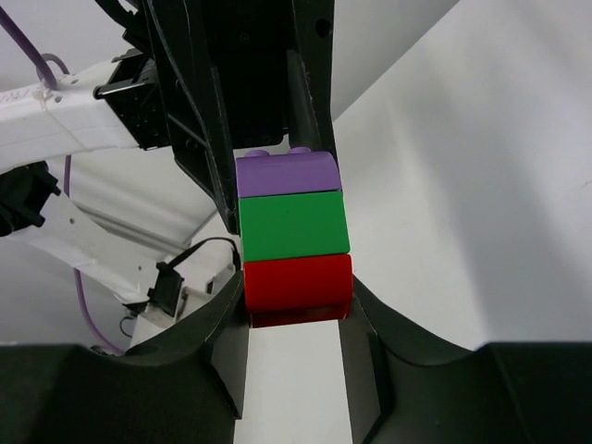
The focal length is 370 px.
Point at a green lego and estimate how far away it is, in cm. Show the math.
Position in the image: (289, 226)
Opposite edges: (240, 230), (345, 221)
Size in the image = √((345 - 240)² + (230 - 221)²) = 105 px
True size ≈ 3.2 cm
Depth = focal length × true size / size in the image = 370 × 3.2 / 105 = 11.3 cm
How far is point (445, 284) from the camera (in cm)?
32.6
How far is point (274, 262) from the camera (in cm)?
10.7
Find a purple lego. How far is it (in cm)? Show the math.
Position in the image: (299, 171)
Opposite edges: (237, 175), (336, 167)
Size in the image = √((336 - 237)² + (175 - 167)²) = 99 px
True size ≈ 3.2 cm
Depth = focal length × true size / size in the image = 370 × 3.2 / 99 = 12.0 cm
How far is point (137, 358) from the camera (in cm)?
6.3
